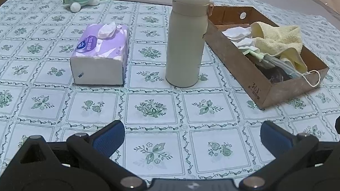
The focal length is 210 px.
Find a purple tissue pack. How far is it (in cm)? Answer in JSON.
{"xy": [100, 56], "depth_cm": 32.3}
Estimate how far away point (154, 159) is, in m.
0.266
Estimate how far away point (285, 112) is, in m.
0.376
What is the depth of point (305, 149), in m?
0.076
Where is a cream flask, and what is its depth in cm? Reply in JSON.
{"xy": [184, 37], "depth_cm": 33.6}
